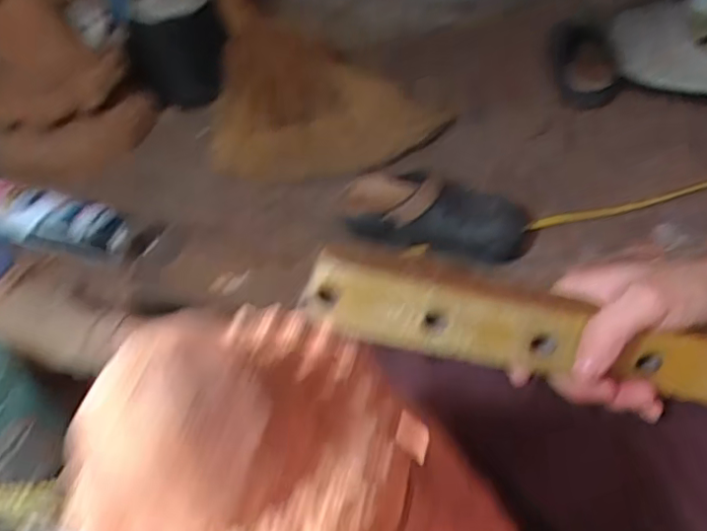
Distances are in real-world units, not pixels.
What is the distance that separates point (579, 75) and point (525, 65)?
12.8cm

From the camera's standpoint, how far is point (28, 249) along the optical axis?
740 mm

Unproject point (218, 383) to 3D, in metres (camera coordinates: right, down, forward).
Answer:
(-0.023, 0.020, 0.104)

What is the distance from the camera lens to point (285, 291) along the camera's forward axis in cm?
62.4

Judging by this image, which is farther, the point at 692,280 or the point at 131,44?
the point at 131,44

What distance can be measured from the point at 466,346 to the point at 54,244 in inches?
23.51

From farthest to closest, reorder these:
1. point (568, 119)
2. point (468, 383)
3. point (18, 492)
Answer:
point (568, 119) → point (18, 492) → point (468, 383)

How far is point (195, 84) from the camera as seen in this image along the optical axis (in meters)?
0.896

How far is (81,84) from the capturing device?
80.6cm

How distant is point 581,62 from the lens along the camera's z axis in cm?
98.1

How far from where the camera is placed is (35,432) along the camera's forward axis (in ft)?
1.687

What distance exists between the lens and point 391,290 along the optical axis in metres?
0.305

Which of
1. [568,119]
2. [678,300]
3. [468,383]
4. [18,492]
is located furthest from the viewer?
[568,119]

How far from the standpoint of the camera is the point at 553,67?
96.0 centimetres

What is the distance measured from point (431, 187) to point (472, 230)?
66mm

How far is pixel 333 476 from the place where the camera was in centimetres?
11.7

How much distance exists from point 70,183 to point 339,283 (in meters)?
0.653

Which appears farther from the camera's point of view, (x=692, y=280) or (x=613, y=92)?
(x=613, y=92)

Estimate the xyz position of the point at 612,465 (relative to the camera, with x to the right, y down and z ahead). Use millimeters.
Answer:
(145, 112, 318)

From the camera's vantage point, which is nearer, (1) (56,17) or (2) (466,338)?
(2) (466,338)

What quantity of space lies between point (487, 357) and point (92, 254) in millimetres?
542

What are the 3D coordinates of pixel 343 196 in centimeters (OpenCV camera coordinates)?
(-1.1, -8.0, 68.7)

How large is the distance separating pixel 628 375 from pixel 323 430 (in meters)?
0.245
